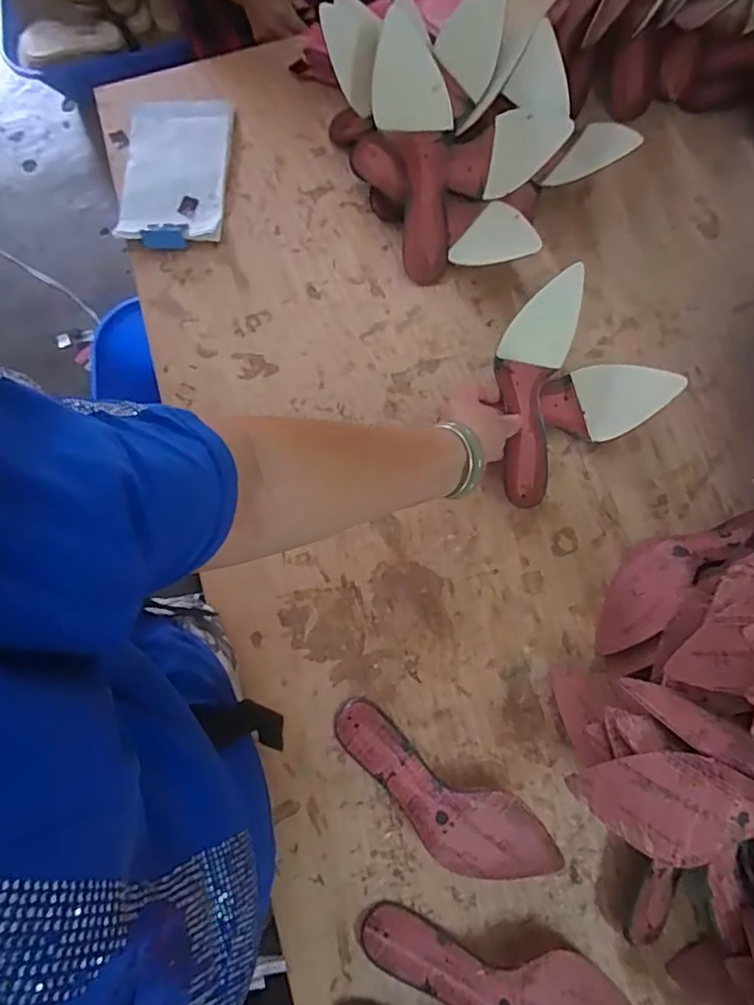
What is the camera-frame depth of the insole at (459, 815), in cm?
57.9
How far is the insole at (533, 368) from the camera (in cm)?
65.9
